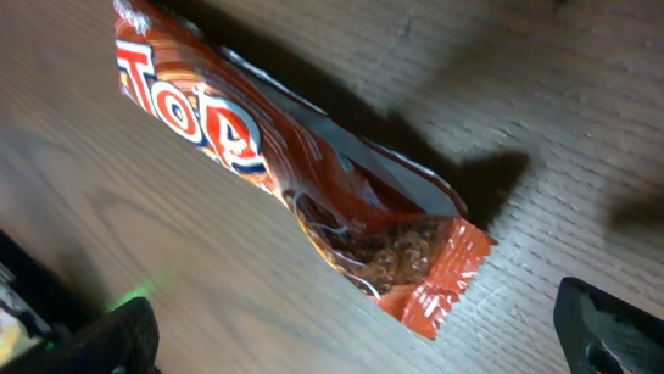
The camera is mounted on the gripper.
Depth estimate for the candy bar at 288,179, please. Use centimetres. 12.1 cm.
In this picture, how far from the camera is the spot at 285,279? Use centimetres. 19.0 cm.
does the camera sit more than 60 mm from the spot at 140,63 Yes.
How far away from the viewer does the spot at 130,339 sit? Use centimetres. 8.3 cm.
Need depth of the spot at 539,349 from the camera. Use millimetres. 129 mm.
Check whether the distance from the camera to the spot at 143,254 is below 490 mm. Yes.
